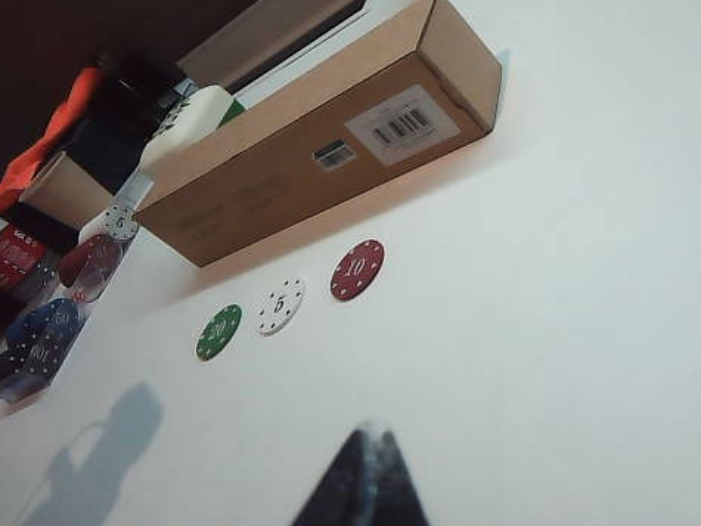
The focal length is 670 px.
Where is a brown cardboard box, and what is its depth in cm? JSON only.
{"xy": [408, 92], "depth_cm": 37.1}
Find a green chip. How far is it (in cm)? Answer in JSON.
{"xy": [225, 324], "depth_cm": 44.0}
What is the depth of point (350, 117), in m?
0.392
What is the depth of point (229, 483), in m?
0.326
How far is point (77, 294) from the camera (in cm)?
65.2
